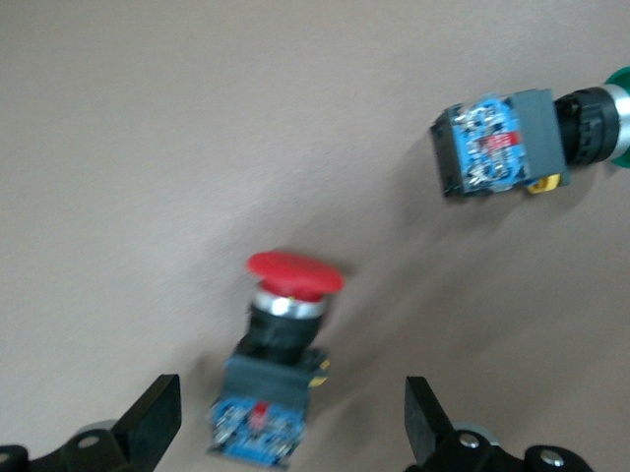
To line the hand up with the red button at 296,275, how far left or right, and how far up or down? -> Right 0.3 cm; up 5.1 cm.
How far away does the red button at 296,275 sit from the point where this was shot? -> 14.0 cm.
